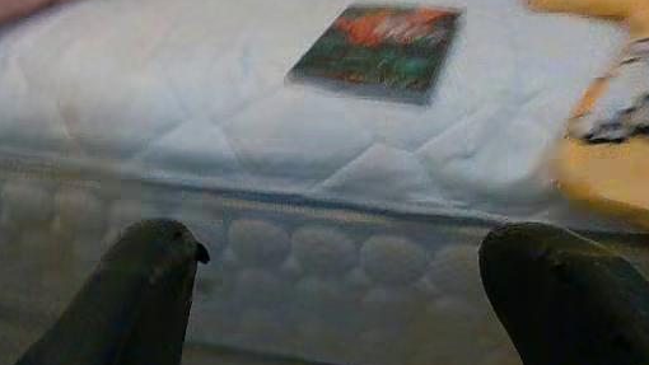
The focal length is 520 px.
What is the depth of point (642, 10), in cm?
54.9
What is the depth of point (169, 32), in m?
0.650
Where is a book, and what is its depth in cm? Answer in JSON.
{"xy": [382, 50], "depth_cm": 54.4}
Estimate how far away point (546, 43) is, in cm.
54.9
